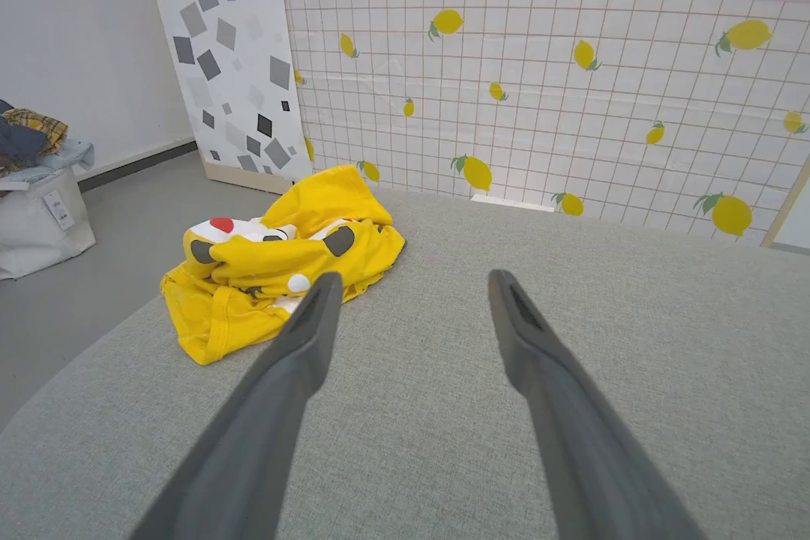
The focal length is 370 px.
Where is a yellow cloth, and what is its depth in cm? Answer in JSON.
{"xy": [244, 276], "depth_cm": 29.9}
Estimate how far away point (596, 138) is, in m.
0.838
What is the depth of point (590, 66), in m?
0.774
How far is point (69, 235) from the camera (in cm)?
103.3
